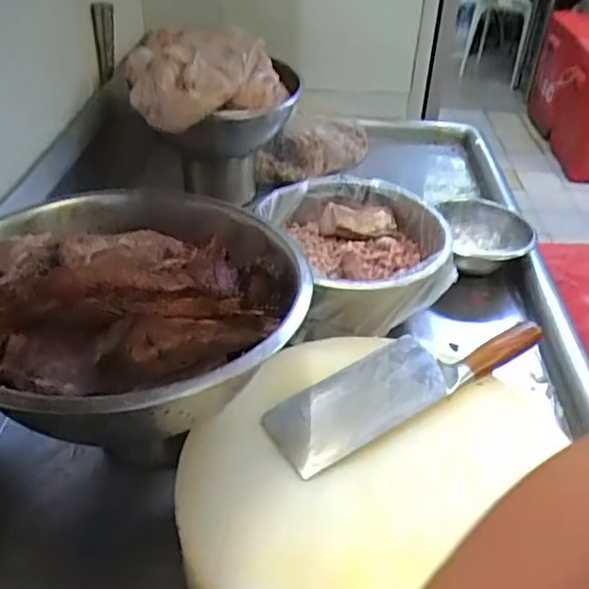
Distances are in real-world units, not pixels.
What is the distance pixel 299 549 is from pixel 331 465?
85 millimetres

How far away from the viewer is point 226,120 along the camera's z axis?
0.908 meters

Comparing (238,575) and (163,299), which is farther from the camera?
(163,299)

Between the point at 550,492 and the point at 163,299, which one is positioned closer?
the point at 550,492

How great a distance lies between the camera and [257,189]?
1.101m

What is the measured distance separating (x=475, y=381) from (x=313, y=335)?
0.200 metres

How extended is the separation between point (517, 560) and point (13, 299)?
387 millimetres

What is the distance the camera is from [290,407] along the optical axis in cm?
59.8

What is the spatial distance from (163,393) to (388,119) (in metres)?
0.989

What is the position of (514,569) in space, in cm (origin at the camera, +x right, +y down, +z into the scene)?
(10.4, 13.0, 29.0)

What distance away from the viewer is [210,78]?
2.751 feet

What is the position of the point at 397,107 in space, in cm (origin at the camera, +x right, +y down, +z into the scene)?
(20.6, -37.3, 122.8)

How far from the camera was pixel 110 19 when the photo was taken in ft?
3.056

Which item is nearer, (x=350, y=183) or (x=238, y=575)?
(x=238, y=575)

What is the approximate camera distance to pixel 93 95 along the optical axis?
1.003 metres

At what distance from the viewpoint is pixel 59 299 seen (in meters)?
0.482

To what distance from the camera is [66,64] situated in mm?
958

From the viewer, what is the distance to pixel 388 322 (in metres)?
0.728

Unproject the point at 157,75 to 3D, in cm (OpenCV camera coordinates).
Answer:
(-18.5, -29.6, 83.1)

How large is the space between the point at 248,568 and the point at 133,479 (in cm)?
20.5

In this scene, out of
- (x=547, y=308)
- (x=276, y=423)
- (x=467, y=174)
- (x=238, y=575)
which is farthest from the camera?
(x=467, y=174)

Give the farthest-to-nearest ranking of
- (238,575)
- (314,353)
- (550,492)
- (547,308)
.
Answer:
(547,308) → (314,353) → (238,575) → (550,492)

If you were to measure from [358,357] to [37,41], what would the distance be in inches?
27.38
